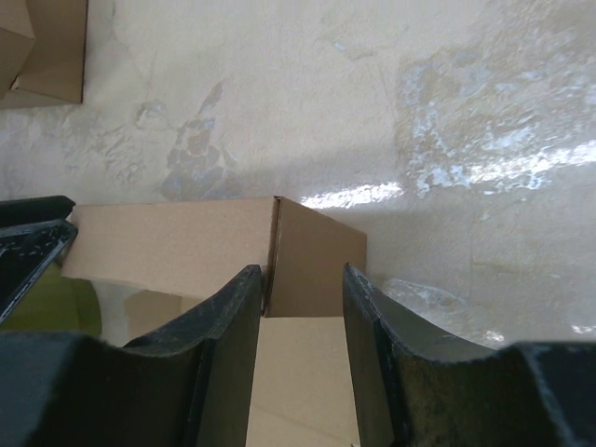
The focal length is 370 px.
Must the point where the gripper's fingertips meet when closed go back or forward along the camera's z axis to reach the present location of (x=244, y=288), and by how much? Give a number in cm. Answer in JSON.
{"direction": "back", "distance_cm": 3.5}

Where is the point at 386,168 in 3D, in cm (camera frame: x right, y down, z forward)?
(4.9, -3.7, 22.2)

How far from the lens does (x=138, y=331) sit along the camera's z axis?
1.202 ft

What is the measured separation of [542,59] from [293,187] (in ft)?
0.52

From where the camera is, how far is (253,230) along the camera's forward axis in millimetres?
156

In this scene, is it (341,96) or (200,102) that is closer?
(341,96)

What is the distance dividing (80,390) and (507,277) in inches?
7.79

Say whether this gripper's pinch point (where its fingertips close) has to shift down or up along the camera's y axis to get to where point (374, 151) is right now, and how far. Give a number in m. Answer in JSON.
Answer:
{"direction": "up", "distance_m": 0.066}

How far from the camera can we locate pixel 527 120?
0.18 metres

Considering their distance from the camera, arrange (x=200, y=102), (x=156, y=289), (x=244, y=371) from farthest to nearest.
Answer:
(x=200, y=102) → (x=156, y=289) → (x=244, y=371)

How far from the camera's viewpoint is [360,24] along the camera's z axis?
0.747 ft

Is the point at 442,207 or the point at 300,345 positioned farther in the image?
the point at 300,345

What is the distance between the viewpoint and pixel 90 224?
23.3 centimetres

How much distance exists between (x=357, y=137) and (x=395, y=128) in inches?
0.99

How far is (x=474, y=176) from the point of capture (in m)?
0.20

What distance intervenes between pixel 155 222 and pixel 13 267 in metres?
0.10

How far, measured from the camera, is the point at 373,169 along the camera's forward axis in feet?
0.74

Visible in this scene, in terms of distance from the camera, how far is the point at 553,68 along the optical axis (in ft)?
0.57

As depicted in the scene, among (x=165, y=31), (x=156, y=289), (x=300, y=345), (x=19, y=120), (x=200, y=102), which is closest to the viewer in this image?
(x=156, y=289)

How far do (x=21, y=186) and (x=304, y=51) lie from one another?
19.14 inches

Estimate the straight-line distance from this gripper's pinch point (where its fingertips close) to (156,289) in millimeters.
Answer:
84

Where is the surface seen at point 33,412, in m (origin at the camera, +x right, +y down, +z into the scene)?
(-0.023, 0.015, 0.030)

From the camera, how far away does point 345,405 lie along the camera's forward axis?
9.48 inches

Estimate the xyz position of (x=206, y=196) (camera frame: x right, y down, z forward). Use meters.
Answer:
(-0.083, -0.027, 0.307)

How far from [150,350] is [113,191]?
36.9cm

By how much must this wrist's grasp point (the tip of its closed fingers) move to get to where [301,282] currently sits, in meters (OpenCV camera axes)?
(0.000, 0.006, 0.015)
